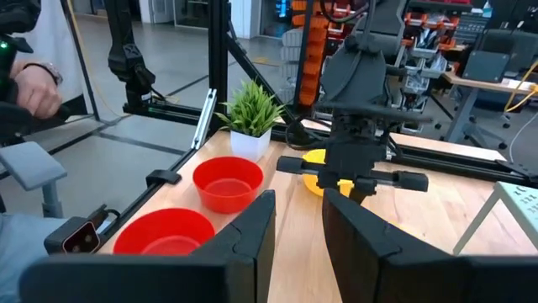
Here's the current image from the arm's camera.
### Estimate the left/right move needed to align the gripper with the top bowl at (x=229, y=176).
A: 9 centimetres to the left
B: 9 centimetres to the right
A: 9 centimetres to the left

### Forward gap along the gripper's axis between gripper tips and the top bowl at (x=229, y=176)?
A: 11 centimetres
B: 20 centimetres
C: 38 centimetres
C: 38 centimetres

